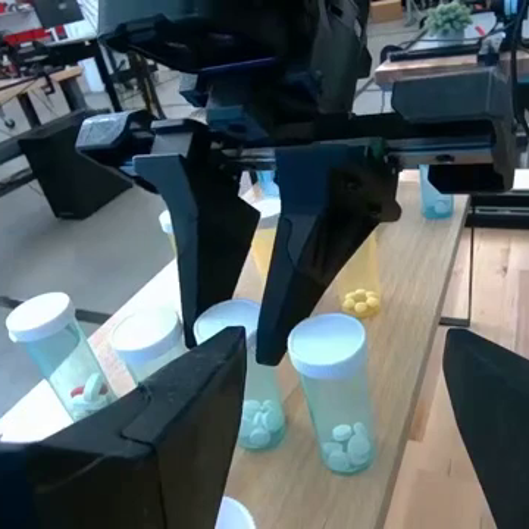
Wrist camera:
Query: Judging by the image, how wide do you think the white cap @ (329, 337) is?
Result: 2.5 cm
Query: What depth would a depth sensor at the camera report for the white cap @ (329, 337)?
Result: 15.8 cm
